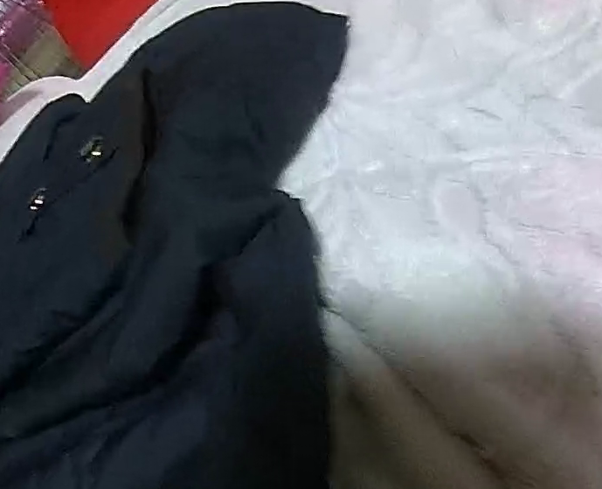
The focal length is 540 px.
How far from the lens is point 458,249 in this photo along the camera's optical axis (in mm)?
142

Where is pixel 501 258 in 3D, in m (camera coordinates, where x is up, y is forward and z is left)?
(-0.002, 0.133, -0.052)

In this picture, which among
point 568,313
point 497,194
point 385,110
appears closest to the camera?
point 568,313

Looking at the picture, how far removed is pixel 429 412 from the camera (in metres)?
0.115

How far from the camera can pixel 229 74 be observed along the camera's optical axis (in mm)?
205

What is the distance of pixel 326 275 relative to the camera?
0.161m

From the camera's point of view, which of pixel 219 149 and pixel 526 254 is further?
pixel 219 149

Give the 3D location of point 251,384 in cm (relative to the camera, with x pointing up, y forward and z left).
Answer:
(-3.3, 12.5, 1.2)

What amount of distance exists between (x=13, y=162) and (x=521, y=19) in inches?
13.41

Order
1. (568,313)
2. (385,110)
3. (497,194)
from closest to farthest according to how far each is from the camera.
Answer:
(568,313)
(497,194)
(385,110)

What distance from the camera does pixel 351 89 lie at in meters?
0.225

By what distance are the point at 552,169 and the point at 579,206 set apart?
1.6cm

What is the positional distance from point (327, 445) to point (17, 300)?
0.153 metres

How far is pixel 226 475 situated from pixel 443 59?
6.81 inches

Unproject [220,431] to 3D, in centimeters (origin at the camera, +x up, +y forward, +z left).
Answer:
(-4.4, 12.1, 1.9)

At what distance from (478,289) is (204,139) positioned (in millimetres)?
100

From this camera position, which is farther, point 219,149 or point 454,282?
point 219,149

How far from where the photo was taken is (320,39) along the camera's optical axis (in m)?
0.234

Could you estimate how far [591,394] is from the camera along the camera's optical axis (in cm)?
9.9

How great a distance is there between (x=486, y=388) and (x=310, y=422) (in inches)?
1.64

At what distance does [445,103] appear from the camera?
18.5 cm

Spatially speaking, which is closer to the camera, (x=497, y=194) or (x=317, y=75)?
(x=497, y=194)

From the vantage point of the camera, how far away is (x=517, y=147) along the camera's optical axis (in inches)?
6.03
